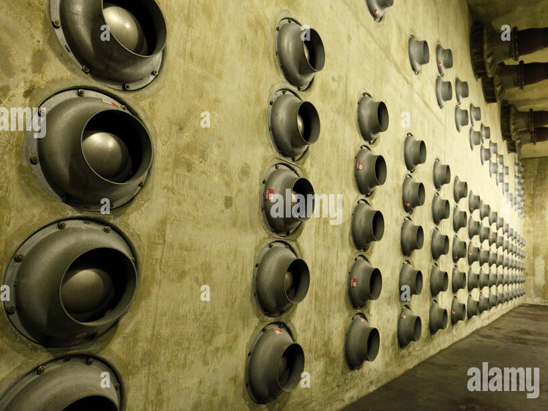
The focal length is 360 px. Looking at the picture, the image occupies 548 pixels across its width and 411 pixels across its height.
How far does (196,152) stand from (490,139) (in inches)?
342

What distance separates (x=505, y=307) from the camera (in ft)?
31.2

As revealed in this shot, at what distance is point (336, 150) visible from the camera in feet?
9.48

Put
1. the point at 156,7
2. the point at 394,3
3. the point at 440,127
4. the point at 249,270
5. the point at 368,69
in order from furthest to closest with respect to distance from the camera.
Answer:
the point at 440,127, the point at 394,3, the point at 368,69, the point at 249,270, the point at 156,7

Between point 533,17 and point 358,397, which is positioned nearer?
point 358,397

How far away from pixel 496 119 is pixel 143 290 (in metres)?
10.6

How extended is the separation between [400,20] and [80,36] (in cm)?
375

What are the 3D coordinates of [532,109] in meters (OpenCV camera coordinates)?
(8.08, -2.97, 10.91)

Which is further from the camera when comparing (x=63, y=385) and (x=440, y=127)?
(x=440, y=127)

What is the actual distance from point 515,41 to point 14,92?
8.64m

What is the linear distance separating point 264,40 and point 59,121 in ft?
4.54

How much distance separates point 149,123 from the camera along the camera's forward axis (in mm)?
1653

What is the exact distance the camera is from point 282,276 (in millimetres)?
2091

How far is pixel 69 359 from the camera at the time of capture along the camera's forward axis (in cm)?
131

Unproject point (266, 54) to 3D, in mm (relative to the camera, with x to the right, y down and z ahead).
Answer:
(-30, -904, 2313)

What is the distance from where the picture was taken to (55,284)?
1219 mm

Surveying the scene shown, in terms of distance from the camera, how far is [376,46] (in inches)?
141

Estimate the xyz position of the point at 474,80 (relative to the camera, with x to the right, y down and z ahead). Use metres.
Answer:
(4.15, -2.55, 7.39)

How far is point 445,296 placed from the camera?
5.06m

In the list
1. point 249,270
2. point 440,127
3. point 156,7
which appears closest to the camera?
point 156,7

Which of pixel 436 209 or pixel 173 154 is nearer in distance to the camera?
pixel 173 154

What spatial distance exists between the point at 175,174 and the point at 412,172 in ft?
10.6

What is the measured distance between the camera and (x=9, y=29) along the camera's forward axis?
1.31 m
